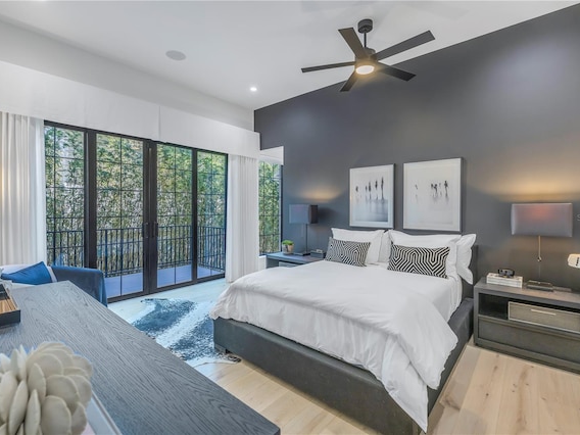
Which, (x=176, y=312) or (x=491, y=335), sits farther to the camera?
(x=176, y=312)

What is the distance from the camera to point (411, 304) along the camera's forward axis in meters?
1.94

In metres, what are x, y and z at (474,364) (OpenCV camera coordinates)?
(1.58, 1.26, 2.54)

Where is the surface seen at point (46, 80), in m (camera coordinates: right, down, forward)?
(-2.62, -1.48, 3.13)

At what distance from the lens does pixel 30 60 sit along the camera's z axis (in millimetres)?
3082

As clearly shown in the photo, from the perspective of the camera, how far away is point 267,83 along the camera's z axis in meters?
4.35

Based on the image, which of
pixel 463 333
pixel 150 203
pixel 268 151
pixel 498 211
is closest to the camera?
pixel 463 333

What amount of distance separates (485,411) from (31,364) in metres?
2.46

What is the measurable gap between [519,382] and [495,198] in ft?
5.87

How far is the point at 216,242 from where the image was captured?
5166 millimetres

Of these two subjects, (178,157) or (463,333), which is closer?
(463,333)

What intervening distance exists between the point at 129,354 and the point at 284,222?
4354 millimetres

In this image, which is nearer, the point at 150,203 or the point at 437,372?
the point at 437,372

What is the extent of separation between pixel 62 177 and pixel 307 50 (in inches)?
129

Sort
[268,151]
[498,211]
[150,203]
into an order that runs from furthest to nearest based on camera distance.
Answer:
[268,151]
[150,203]
[498,211]

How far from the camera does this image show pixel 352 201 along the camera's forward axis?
14.0 ft

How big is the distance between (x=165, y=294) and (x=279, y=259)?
172 cm

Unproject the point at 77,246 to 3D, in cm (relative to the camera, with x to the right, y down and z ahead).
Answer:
(-263, 36, 360)

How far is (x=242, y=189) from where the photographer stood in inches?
204

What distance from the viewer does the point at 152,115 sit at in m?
3.97

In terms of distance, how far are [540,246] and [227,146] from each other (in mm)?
4303

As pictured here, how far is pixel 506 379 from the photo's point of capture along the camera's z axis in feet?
7.59

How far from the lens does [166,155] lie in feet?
14.4
